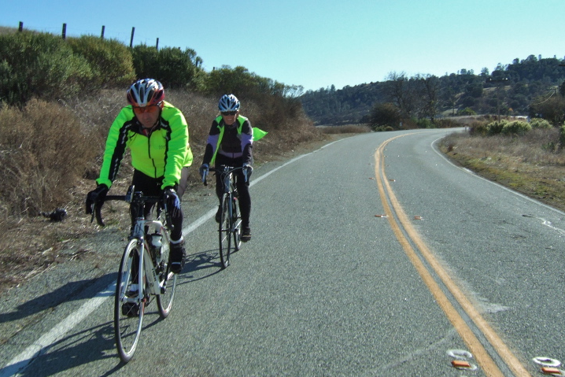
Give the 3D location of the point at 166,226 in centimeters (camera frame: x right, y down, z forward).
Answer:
(-107, 35, 475)

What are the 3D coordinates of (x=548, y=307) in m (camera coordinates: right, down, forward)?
(2.66, 1.19, 5.19)

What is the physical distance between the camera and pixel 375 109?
256 ft

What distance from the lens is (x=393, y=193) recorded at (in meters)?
12.5

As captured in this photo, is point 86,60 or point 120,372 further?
point 86,60

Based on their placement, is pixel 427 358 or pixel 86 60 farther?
pixel 86 60

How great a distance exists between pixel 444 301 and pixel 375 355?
1553 millimetres

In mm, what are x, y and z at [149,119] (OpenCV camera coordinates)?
(-1132, -587, 4373)

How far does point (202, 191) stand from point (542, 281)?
780cm

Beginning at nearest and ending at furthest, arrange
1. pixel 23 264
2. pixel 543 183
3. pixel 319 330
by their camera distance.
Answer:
1. pixel 319 330
2. pixel 23 264
3. pixel 543 183

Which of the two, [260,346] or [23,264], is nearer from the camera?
[260,346]

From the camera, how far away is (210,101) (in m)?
25.0

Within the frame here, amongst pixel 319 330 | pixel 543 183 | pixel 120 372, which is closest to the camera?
pixel 120 372

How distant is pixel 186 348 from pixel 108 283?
1799mm

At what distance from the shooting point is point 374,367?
3.82 metres

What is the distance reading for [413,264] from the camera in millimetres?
6526

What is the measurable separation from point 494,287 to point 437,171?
41.9 ft

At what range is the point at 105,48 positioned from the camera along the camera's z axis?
67.1 ft

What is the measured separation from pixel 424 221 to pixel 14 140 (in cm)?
724

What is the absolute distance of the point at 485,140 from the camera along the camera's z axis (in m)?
34.3

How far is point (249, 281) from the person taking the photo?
18.9ft

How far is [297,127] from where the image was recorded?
117 feet

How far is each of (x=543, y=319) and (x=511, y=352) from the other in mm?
971
